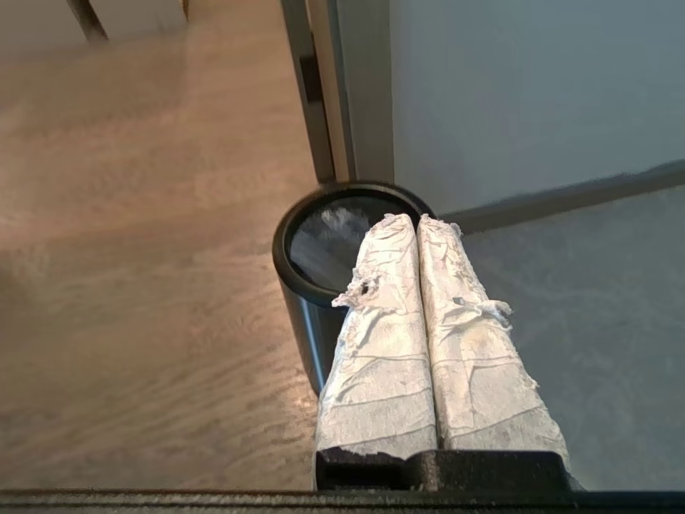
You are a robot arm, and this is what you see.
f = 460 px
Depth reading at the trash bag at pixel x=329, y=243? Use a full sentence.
The trash bag at pixel x=329, y=243 is at a depth of 64.7 cm.
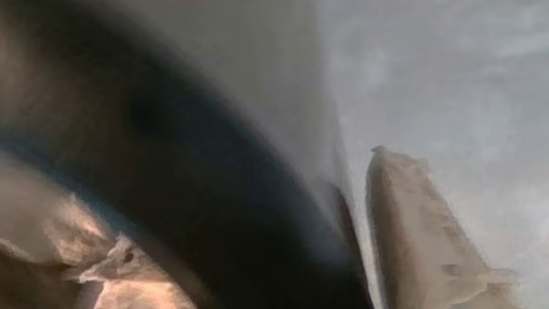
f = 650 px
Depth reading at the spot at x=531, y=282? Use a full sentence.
The spot at x=531, y=282 is at a depth of 52.9 cm.
